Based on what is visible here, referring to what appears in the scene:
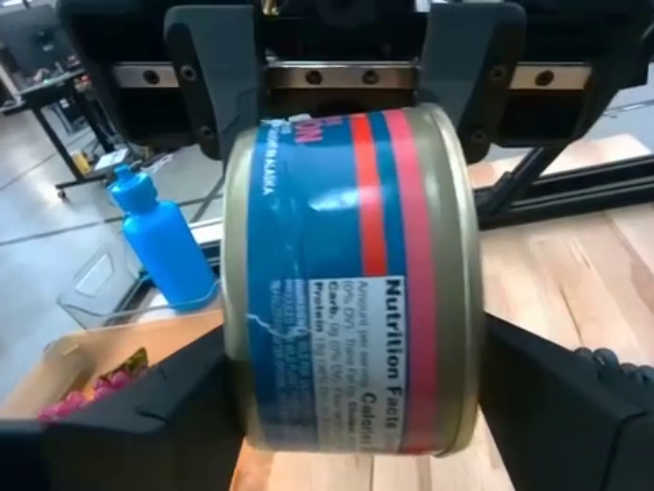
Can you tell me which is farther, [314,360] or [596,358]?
[596,358]

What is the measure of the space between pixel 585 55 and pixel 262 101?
0.356ft

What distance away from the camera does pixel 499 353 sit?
0.292ft

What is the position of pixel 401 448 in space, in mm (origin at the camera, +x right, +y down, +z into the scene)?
(15, 40, 87)

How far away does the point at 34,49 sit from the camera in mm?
4018

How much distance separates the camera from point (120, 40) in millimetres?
151

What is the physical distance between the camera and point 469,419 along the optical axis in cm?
8.2

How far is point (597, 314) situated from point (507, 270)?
102mm

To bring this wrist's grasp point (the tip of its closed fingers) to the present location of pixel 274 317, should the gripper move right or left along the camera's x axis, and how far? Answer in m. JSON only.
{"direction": "left", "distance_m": 0.019}

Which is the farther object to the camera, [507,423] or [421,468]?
[421,468]

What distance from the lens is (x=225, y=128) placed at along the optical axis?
0.425ft

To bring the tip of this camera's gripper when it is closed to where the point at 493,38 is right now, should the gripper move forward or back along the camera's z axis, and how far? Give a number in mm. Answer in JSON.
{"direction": "forward", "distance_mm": 19}

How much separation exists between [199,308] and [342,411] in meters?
0.534

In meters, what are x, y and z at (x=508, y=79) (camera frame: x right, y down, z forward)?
(0.057, -0.052, 0.138)

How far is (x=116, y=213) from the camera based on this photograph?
358.6 centimetres

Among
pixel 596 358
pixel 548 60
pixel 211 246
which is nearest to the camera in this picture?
pixel 548 60

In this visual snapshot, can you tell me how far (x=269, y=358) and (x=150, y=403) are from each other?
23mm

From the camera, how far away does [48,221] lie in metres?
3.857

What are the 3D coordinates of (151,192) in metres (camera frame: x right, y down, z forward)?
(-0.209, -0.062, 0.523)

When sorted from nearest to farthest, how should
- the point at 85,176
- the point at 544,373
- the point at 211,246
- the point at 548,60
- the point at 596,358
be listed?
the point at 544,373, the point at 548,60, the point at 596,358, the point at 211,246, the point at 85,176

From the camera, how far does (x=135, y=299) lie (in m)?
0.636

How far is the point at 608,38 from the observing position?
14.1 centimetres

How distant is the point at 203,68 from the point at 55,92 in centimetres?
492.5

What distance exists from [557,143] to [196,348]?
159mm

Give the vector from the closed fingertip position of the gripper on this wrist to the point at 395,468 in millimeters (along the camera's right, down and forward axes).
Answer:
(43, 152, 228)

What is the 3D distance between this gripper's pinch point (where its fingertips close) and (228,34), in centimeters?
9.5

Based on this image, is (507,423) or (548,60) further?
(548,60)
